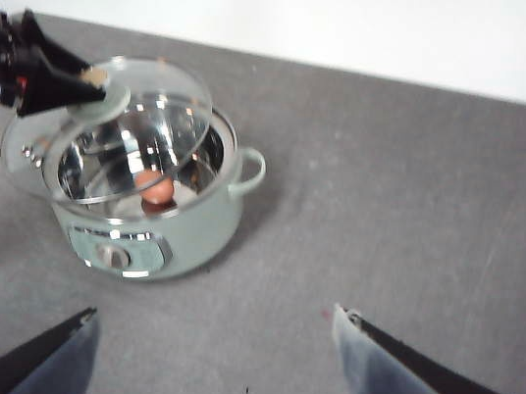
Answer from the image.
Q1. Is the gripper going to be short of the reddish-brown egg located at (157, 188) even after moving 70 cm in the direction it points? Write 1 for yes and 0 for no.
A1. 0

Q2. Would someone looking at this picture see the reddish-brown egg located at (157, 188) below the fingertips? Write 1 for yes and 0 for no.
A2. 0

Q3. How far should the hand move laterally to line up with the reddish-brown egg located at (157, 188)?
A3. 8.2 cm left

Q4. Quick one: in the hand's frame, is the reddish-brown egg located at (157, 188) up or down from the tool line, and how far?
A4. 7.2 cm down

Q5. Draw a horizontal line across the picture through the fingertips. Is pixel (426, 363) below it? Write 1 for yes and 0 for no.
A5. 1

